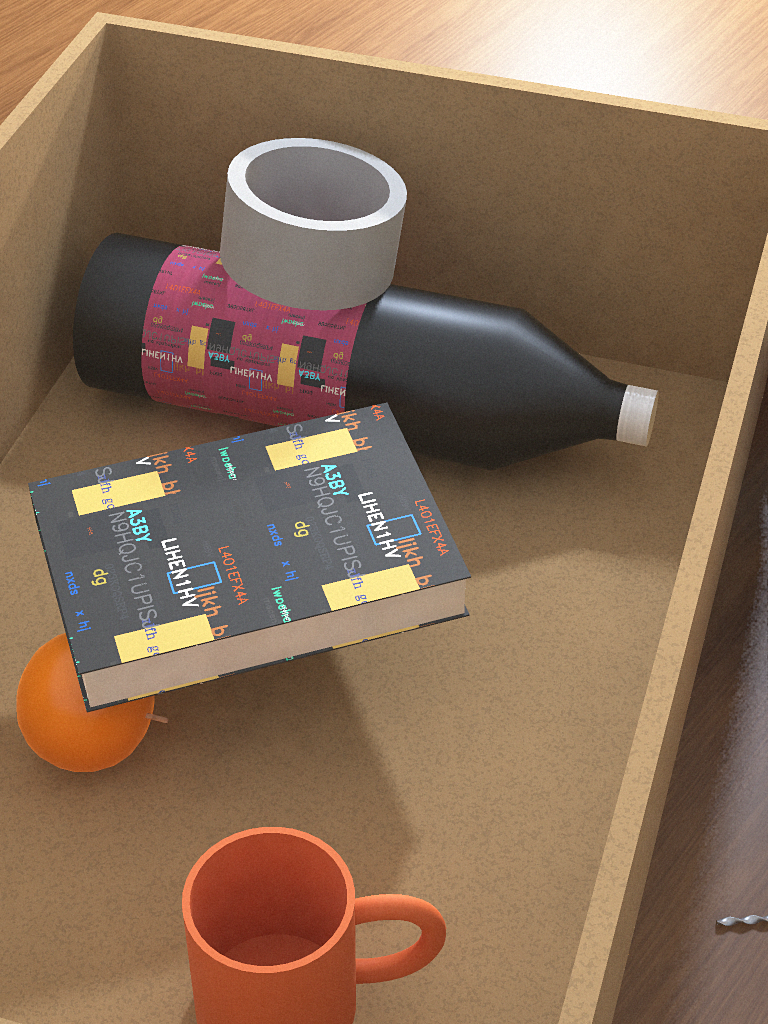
- Give the depth of the bottle at (344, 359) relative to the camera. Round it. Don't use digits.
- ninety-five centimetres
- distance camera the mug at (285, 921)
Round it. Don't use digits.
- seventy-seven centimetres
- Is pixel (437, 291) nearer to the camera than the book at (245, 554), or the other way round?
- the book at (245, 554)
- Depth check: which is nearer the camera, pixel (33, 545) or pixel (324, 911)?
- pixel (324, 911)
- How far does pixel (204, 295) lie from the point of view of this shot? Round it. Don't use digits.
- ninety-seven centimetres
- Which has the larger distance to the camera, pixel (246, 523) or pixel (65, 220)?
- pixel (65, 220)
- Estimate depth: pixel (153, 961). Round it. Don't use digits.
- seventy-seven centimetres
- Estimate, in the real 3D scene, the distance from pixel (437, 291) to the bottle at (344, 359). Round it. Don't use digits.
- fourteen centimetres
